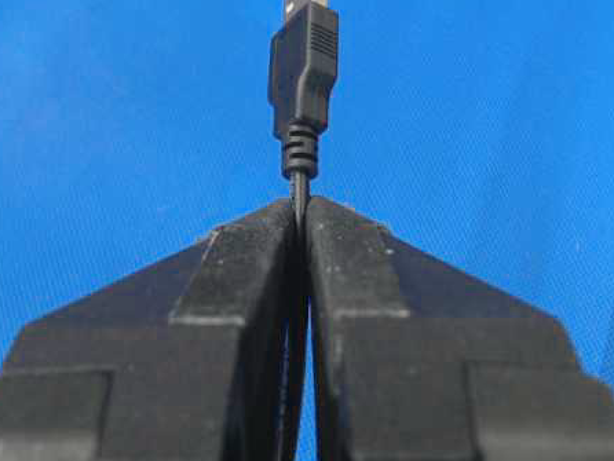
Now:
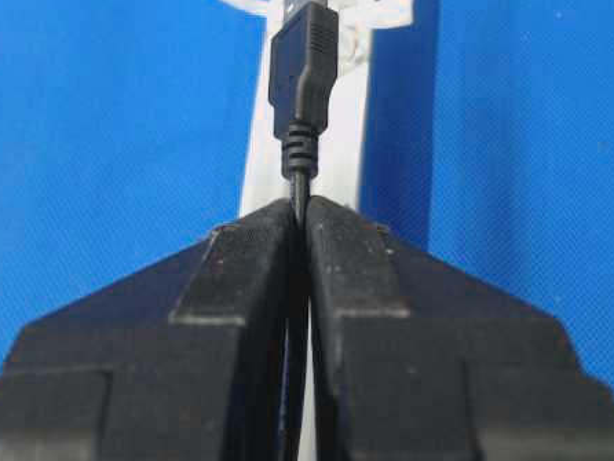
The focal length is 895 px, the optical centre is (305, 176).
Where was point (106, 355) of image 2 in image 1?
on the gripper
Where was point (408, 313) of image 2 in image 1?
on the gripper
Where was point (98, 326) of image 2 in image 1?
on the gripper
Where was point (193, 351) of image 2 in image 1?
on the gripper
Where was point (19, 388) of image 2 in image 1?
on the gripper
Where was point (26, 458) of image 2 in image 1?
on the gripper
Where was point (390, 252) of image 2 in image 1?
on the gripper
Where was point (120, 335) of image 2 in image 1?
on the gripper
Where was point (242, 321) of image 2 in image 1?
on the gripper
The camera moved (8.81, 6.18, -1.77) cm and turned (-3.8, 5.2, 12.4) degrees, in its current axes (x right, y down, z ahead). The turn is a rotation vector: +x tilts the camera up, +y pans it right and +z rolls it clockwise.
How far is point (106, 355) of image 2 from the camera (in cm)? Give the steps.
Same point in image 1: it moves with the camera, so can't triangulate
Depth by eye ≈ 8.8 cm
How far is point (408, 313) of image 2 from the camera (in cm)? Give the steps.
Same point in image 1: it moves with the camera, so can't triangulate
Depth by eye ≈ 9.7 cm
